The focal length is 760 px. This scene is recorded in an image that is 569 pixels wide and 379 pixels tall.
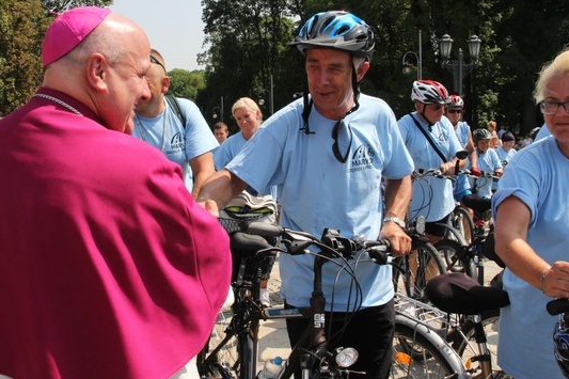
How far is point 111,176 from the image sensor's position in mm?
1776

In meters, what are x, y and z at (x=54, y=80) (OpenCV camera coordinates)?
(-0.59, -0.28, 1.93)

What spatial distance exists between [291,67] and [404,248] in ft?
163

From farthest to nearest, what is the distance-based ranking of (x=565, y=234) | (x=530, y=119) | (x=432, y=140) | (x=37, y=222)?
(x=530, y=119) > (x=432, y=140) > (x=565, y=234) > (x=37, y=222)

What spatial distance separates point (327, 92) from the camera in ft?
10.9

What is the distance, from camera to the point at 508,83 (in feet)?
112

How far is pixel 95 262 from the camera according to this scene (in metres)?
1.75

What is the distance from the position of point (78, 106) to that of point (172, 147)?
2950 millimetres

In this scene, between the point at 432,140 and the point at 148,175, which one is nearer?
the point at 148,175

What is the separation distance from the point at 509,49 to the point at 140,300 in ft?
109

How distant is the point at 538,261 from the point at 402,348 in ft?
4.42

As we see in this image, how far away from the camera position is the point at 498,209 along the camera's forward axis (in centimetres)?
285

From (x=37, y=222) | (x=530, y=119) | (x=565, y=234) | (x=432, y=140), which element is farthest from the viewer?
(x=530, y=119)

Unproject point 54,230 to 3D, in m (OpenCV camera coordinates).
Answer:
(-0.53, 0.09, 1.75)

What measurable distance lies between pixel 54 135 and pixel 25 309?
42 centimetres

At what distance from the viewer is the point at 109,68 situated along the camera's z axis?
1.93m

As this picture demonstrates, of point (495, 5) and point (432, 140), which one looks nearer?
point (432, 140)

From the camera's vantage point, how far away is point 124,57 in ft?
6.37

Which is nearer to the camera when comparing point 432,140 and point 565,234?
point 565,234

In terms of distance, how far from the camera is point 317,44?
10.5 feet

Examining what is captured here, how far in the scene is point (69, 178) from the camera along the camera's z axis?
1.75m

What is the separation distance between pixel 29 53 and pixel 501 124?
22727 mm

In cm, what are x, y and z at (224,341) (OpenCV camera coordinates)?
(-29, 73, 366)
